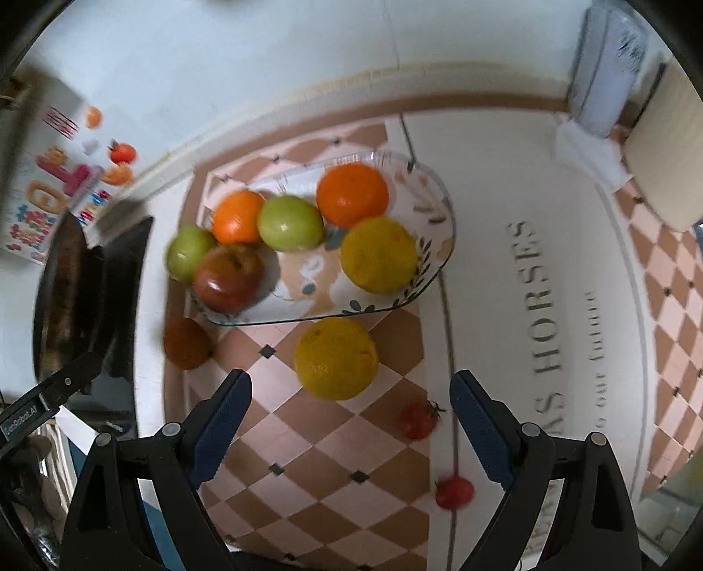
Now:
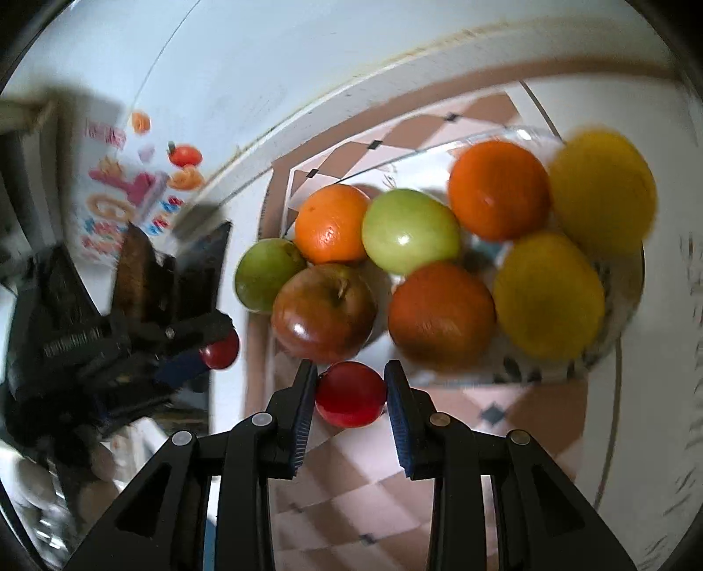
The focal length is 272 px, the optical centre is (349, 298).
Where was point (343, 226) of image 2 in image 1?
[245, 219]
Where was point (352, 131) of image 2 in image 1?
[261, 146]
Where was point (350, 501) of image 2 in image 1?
[256, 435]
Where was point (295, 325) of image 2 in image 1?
[210, 283]
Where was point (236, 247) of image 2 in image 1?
[157, 237]
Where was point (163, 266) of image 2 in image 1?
[93, 253]
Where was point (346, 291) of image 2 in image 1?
[245, 261]
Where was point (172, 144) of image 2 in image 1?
[114, 141]
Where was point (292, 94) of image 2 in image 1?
[220, 111]
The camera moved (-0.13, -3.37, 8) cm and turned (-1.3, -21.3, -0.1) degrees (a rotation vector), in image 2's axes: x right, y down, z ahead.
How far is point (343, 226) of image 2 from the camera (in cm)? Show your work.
Same point in image 1: (245, 219)
Lens distortion: too large to triangulate
Depth by eye ≈ 17.0 cm
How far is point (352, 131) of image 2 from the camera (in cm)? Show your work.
Same point in image 1: (261, 146)
Lens distortion: too large to triangulate
Depth by eye ≈ 26.3 cm
